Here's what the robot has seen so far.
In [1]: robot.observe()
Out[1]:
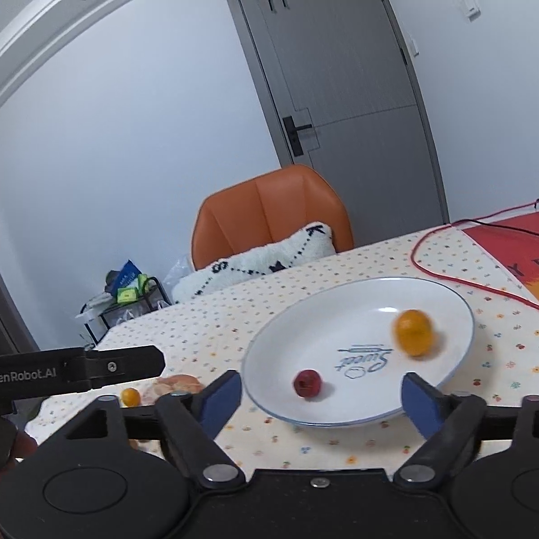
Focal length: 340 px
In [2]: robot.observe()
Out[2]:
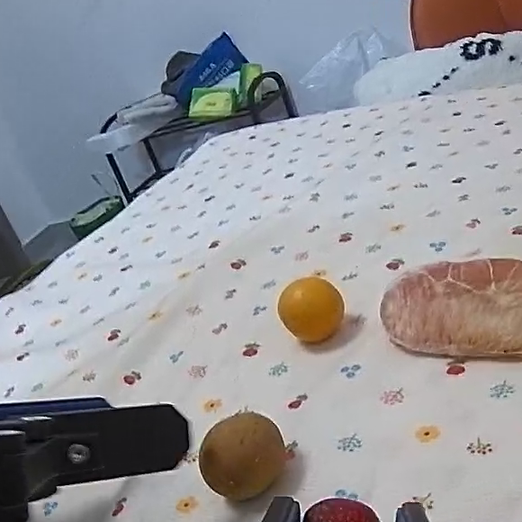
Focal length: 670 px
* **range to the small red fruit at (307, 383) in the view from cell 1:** 269 millimetres.
